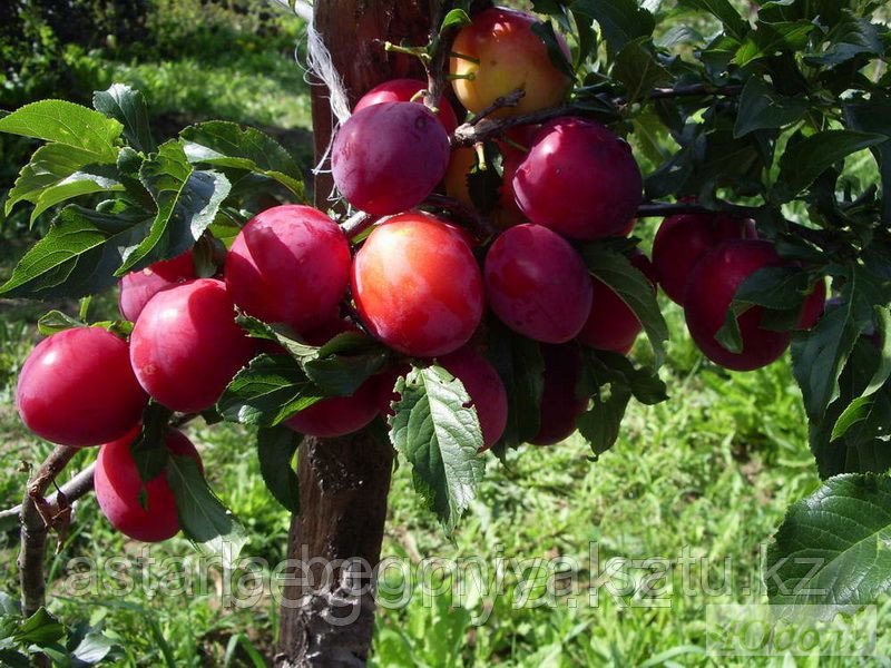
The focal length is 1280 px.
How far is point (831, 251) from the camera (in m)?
0.451
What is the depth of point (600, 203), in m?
0.433
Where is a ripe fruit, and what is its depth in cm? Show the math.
Pixel: (418, 286)
Edge pixels: (389, 219), (448, 352)
Size in the image = sqrt((448 - 389)^2 + (352 - 219)^2) = 145 px
Physical size ≈ 4.7 cm
Depth = focal length * physical size / size in the image = 1280 * 4.7 / 145 = 41.5 cm
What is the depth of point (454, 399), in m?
0.420
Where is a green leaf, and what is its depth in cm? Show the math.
Pixel: (439, 440)
Edge pixels: (422, 369), (453, 528)
Size in the image = sqrt((453 - 422)^2 + (528 - 369)^2) = 162 px
Physical size ≈ 5.3 cm
Depth = focal length * physical size / size in the image = 1280 * 5.3 / 162 = 41.9 cm
